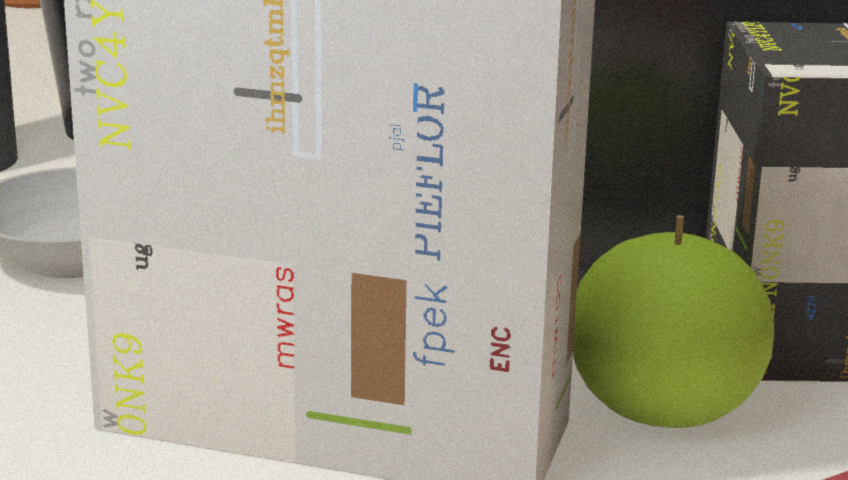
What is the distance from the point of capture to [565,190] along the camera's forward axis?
0.496 metres

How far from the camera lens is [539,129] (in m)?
0.465

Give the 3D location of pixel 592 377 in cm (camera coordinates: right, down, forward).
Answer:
(5.9, 4.8, 54.8)

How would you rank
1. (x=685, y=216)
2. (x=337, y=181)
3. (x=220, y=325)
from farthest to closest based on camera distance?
(x=685, y=216) > (x=220, y=325) > (x=337, y=181)

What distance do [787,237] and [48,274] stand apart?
12.15 inches

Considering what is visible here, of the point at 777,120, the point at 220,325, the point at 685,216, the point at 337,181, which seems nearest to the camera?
the point at 337,181

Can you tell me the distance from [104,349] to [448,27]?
17.4 cm

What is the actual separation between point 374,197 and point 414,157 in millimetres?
20

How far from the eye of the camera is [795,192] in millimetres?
568

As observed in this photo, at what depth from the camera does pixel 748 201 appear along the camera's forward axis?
0.576 m

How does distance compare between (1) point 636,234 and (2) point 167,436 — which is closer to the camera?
(2) point 167,436

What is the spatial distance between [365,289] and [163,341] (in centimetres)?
7.8

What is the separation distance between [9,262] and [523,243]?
0.279m

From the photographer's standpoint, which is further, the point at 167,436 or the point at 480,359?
the point at 167,436

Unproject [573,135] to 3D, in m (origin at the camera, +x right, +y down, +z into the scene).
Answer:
(0.048, -0.033, 0.498)

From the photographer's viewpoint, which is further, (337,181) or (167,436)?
(167,436)

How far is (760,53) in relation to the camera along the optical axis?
57.6cm

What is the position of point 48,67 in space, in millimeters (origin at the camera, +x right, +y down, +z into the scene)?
(-234, -107, 971)

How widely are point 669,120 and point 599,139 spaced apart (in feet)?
0.097

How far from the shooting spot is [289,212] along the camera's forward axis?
1.638 ft

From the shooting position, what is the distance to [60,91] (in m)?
0.836

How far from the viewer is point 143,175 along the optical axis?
0.509 meters

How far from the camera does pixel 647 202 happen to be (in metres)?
0.657
